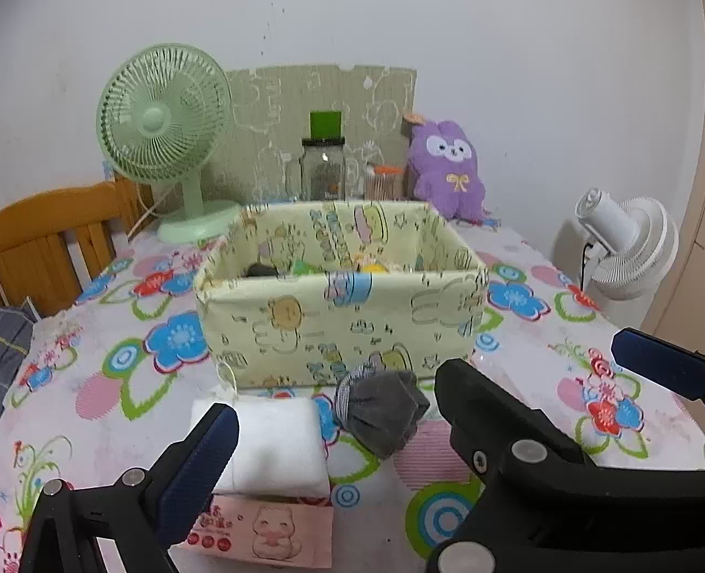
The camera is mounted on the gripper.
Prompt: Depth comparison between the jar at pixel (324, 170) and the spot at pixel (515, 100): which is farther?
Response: the spot at pixel (515, 100)

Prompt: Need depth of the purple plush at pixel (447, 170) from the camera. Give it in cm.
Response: 55.6 centimetres

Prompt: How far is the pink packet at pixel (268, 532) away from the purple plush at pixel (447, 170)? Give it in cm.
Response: 57.8 centimetres

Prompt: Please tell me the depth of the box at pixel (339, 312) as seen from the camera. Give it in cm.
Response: 20.8 centimetres

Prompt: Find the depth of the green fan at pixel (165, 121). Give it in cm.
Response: 36.5 centimetres

